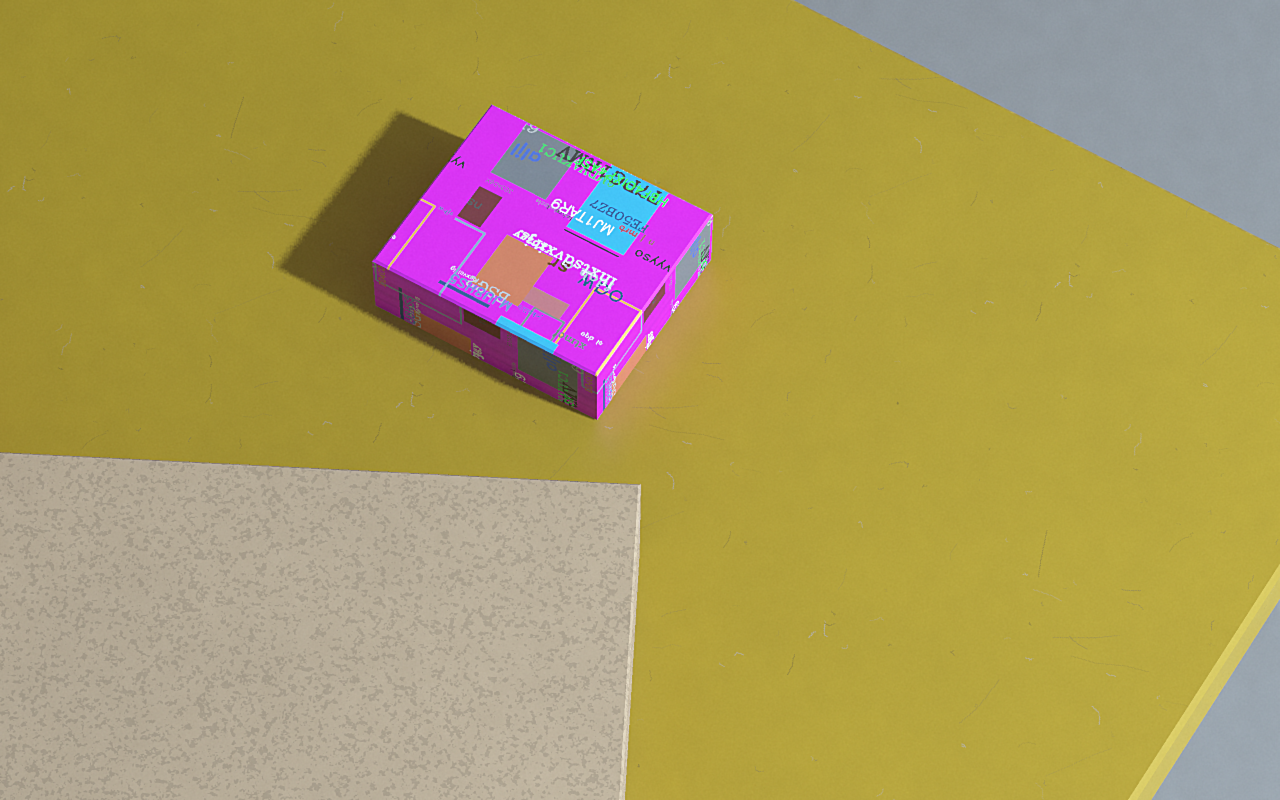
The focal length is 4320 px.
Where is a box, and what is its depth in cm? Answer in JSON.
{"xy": [543, 261], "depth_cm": 141.8}
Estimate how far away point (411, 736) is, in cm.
130.6
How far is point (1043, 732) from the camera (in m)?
1.360
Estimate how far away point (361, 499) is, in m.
1.349
